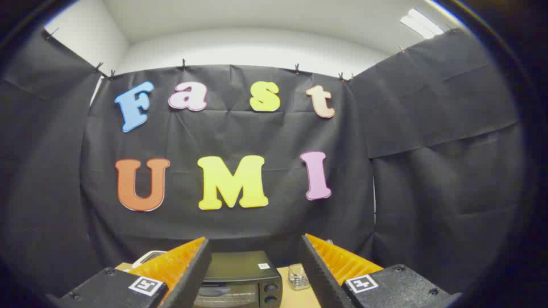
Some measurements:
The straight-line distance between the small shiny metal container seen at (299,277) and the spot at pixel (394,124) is 112 cm.
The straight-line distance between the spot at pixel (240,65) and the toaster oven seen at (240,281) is 149 cm.
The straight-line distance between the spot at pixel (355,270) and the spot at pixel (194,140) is 98 cm.
